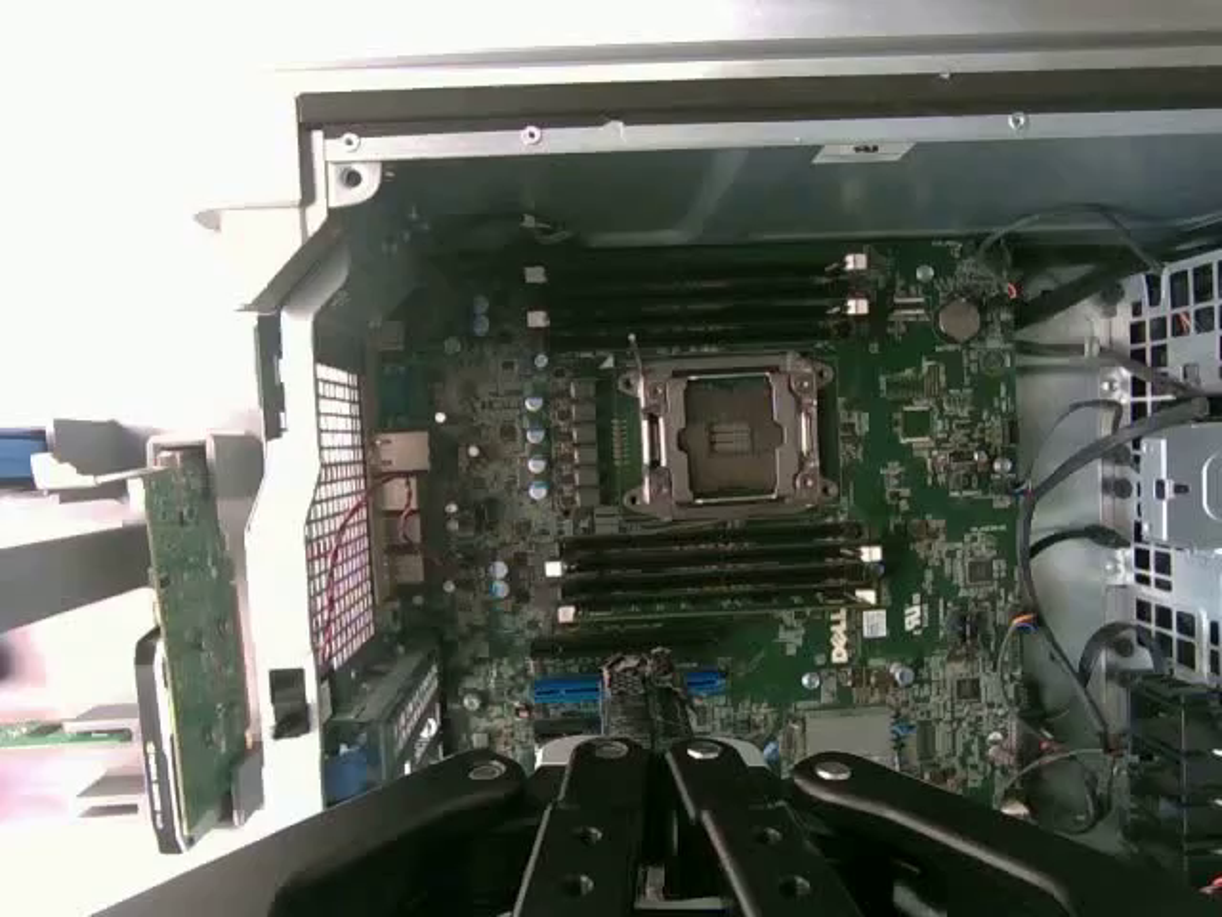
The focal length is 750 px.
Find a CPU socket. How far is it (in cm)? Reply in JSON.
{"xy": [728, 421], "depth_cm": 35.8}
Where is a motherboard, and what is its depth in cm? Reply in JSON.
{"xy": [711, 497], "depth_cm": 35.8}
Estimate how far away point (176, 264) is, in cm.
36.7
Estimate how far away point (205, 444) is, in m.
0.330
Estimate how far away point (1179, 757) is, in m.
0.303
